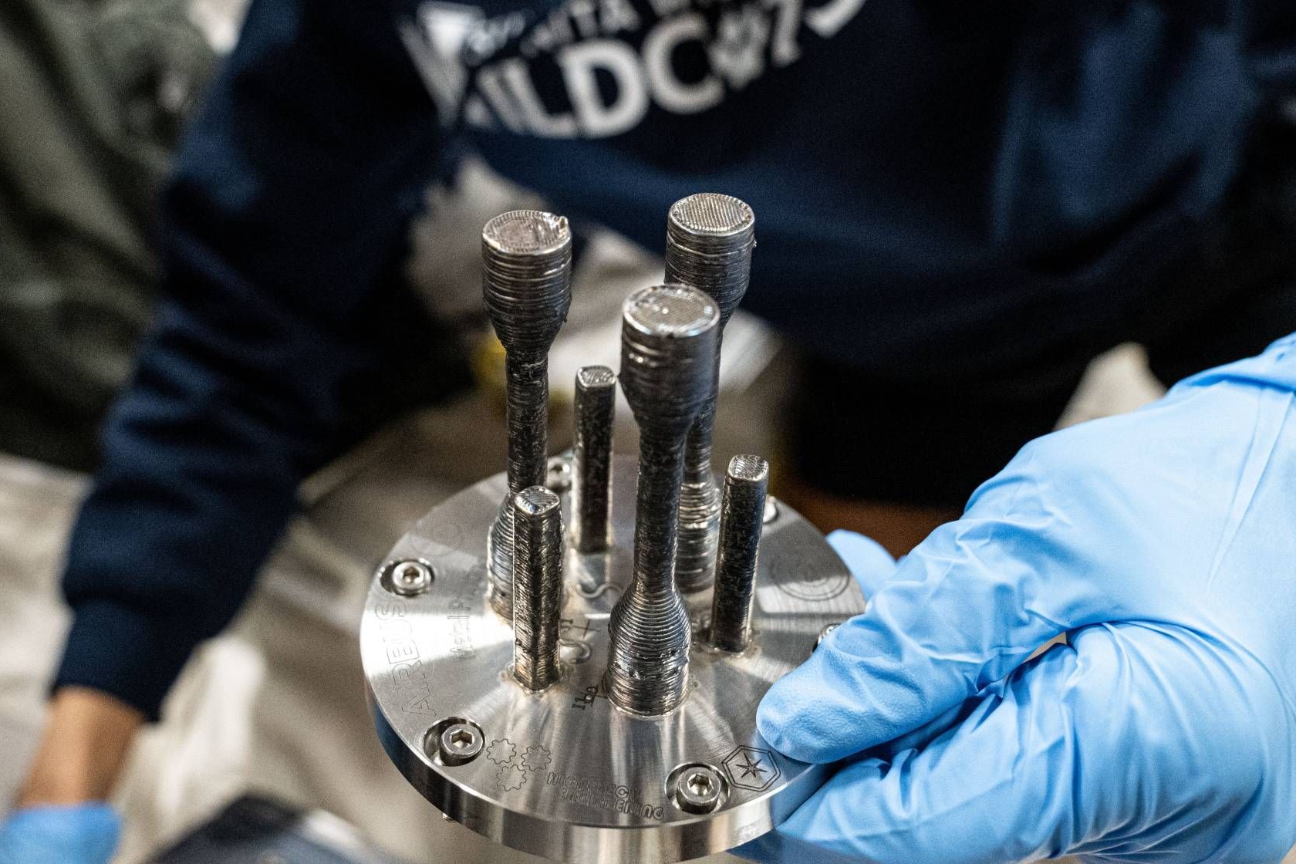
1. So how far away from us is the circular metal plate at pixel <571, 723> in this picture in inches? No need to be exact. Answer in JSON.
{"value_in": 11}
2. delta depth the blue nitrile glove at pixel <1156, 622> vs the 3d printed metal rod at pixel <657, 487> in inches? No need to be exact. Answer in JSON.
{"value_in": 2}
3. what depth is the hoodie sleeve at pixel <258, 285> at
I need it in inches. No need to be exact. Answer in JSON.
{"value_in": 29}
